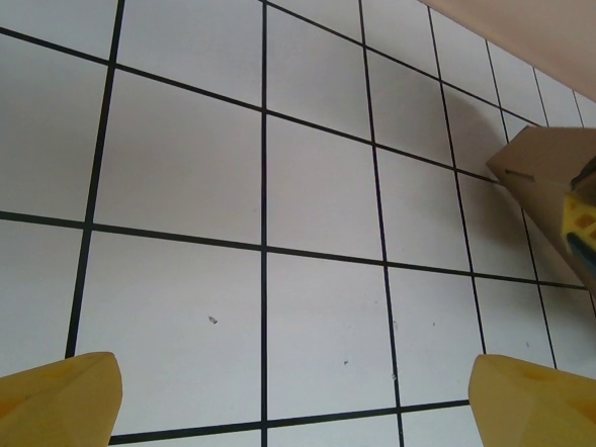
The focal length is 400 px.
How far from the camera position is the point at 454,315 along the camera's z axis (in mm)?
321

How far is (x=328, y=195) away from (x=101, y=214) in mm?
150

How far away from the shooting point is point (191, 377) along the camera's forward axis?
0.205 metres

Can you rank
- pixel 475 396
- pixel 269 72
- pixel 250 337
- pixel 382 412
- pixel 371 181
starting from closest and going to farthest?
pixel 475 396
pixel 250 337
pixel 382 412
pixel 269 72
pixel 371 181

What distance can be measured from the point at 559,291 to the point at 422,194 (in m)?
0.198

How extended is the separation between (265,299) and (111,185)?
108 millimetres

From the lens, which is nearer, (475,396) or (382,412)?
(475,396)

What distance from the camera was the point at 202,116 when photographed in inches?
10.01

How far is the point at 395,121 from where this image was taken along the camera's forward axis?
0.353 m

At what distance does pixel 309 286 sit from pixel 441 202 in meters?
0.164

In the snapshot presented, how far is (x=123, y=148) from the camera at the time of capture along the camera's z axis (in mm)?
222

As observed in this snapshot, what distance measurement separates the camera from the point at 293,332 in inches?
9.57

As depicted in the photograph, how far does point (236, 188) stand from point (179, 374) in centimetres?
11.3

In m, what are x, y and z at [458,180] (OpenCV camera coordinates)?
(0.150, -0.040, 0.377)

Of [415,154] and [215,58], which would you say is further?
[415,154]

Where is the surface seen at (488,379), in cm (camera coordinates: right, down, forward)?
(4.2, 3.4, 8.7)

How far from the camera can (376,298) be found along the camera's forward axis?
284mm

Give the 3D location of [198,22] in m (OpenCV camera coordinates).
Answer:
(-0.068, -0.138, 0.274)

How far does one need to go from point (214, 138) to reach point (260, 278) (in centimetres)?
9.4

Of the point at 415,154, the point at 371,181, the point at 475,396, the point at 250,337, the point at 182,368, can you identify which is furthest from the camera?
the point at 415,154

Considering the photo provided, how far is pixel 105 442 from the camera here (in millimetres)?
87

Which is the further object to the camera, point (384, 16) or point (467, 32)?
point (467, 32)

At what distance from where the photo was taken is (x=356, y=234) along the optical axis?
0.292 m
